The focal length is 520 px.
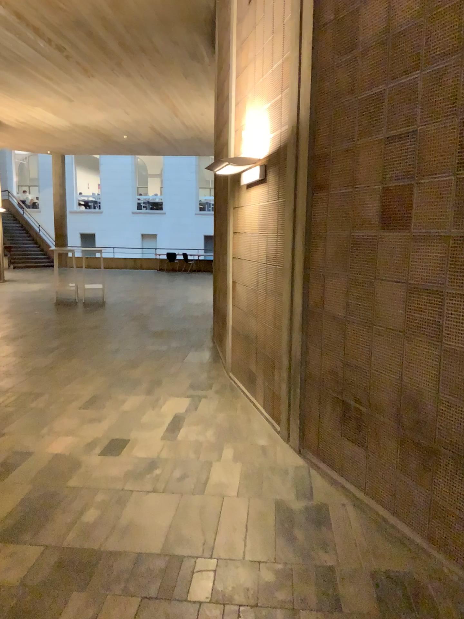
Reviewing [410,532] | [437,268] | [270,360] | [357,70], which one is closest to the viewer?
[437,268]

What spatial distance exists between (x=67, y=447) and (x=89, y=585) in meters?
1.54

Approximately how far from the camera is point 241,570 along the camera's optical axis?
94.6 inches

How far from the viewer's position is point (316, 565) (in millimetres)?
2447

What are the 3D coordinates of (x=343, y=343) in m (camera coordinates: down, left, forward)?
(0.22, -0.67, 3.13)

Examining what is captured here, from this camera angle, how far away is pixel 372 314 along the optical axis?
2.86 metres

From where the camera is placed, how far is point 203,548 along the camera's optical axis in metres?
2.56

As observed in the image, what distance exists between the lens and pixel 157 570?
94.1 inches

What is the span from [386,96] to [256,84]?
1.61m

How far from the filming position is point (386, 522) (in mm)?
2764

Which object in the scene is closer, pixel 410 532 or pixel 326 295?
pixel 410 532

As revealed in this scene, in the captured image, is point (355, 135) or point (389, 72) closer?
point (389, 72)

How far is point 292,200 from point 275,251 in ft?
1.61

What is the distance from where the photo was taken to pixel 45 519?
109 inches

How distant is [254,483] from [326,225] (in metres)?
1.69

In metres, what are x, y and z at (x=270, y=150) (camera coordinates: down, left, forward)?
(-1.22, -0.29, 3.98)

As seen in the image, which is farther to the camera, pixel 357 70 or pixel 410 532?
pixel 357 70

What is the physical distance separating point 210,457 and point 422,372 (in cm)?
171

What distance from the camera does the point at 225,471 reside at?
3.40 meters

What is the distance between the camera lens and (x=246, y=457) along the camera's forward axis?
143 inches

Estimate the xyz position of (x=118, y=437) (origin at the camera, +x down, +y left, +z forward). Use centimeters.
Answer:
(98, 86, 388)

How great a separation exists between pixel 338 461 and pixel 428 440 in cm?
85

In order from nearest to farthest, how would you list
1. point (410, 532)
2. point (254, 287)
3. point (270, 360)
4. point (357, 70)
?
1. point (410, 532)
2. point (357, 70)
3. point (270, 360)
4. point (254, 287)
